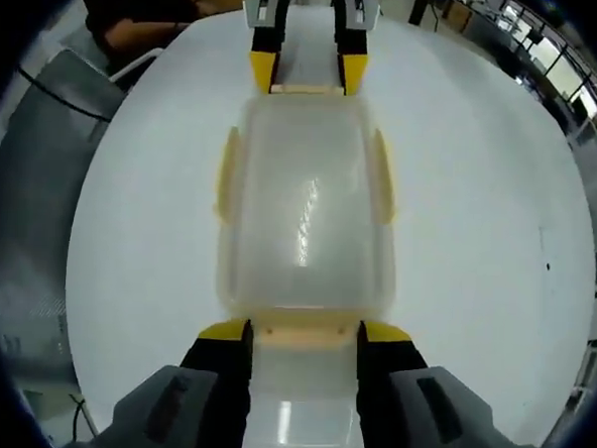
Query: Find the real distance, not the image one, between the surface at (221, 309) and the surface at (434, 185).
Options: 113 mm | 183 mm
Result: 183 mm
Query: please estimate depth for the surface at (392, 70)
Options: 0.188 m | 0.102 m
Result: 0.188 m
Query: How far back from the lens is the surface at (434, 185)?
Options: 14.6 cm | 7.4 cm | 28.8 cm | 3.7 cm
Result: 14.6 cm
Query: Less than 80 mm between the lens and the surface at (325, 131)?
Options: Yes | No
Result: No
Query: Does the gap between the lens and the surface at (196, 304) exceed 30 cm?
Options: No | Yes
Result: No
